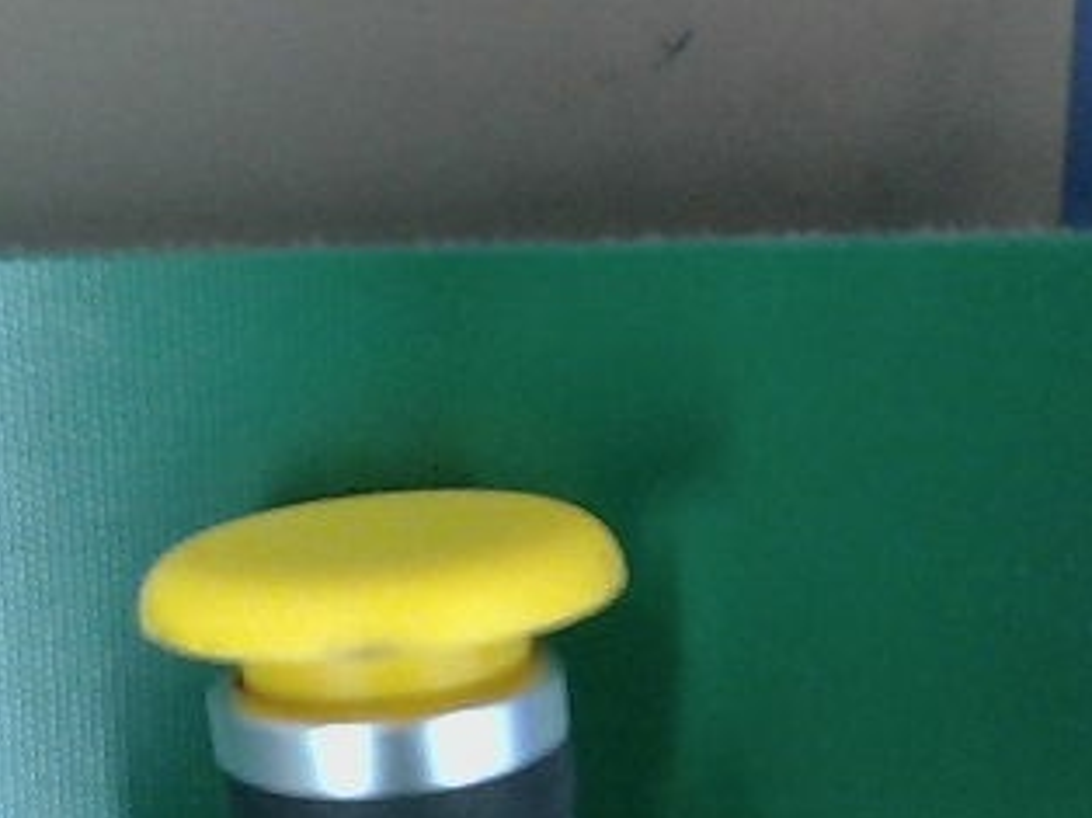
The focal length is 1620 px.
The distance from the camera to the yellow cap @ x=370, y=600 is 13 centimetres.
